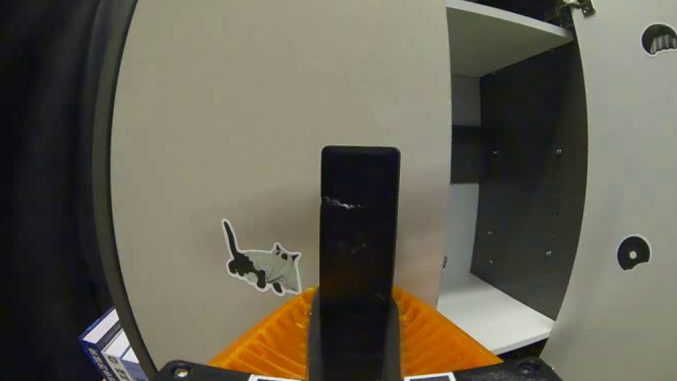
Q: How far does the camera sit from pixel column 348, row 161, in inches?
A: 4.6 in
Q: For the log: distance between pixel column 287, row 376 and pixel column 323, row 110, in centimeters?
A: 13.2 cm
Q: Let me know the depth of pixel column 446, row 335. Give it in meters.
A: 0.102 m
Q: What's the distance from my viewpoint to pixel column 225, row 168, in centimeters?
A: 16.3 cm
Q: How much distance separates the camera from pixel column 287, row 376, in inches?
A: 3.3 in
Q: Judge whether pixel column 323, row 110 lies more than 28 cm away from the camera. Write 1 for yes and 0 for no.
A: 0
